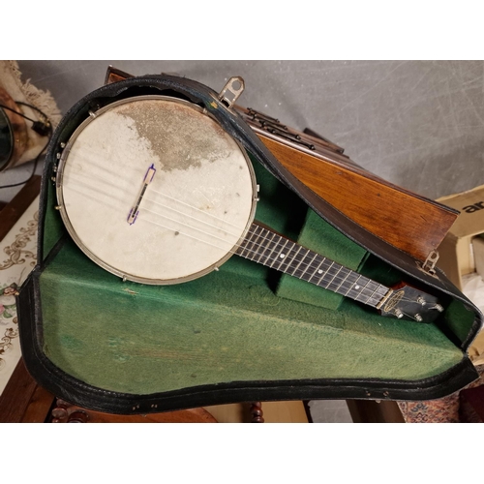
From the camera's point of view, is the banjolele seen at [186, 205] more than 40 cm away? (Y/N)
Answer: Y.
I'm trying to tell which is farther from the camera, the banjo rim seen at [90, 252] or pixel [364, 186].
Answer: pixel [364, 186]
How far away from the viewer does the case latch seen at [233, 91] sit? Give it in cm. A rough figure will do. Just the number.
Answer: 59
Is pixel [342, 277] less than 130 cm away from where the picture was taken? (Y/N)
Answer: Y.
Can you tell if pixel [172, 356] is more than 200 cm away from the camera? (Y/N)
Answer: N.
